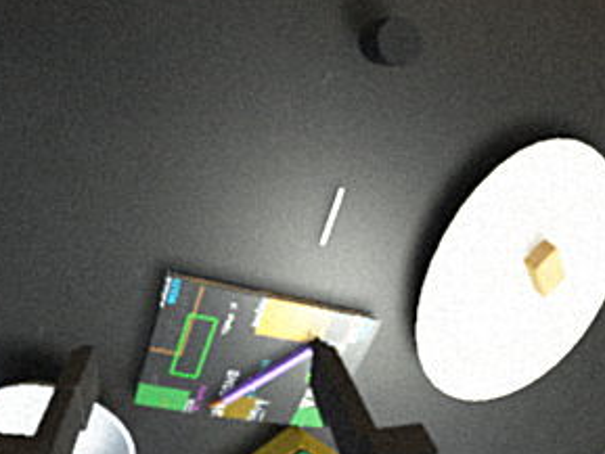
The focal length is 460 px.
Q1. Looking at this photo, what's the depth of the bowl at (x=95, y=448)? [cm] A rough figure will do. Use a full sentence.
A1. The distance from the camera to the bowl at (x=95, y=448) is 34 cm.

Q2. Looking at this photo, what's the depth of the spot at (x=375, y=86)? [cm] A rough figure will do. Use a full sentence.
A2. The distance from the camera to the spot at (x=375, y=86) is 31 cm.

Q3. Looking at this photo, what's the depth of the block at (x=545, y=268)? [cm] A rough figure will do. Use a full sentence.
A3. The distance from the camera to the block at (x=545, y=268) is 39 cm.

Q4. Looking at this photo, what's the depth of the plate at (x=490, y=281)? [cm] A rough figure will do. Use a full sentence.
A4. The distance from the camera to the plate at (x=490, y=281) is 40 cm.

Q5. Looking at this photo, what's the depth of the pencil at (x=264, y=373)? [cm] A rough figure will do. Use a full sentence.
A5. The distance from the camera to the pencil at (x=264, y=373) is 34 cm.

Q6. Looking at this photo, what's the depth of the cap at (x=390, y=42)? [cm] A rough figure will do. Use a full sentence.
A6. The distance from the camera to the cap at (x=390, y=42) is 27 cm.

